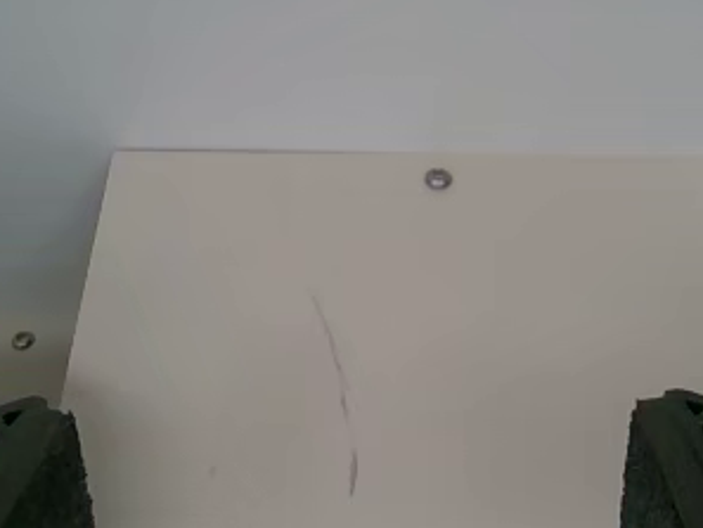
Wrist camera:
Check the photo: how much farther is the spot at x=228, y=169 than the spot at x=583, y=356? 7.2 cm
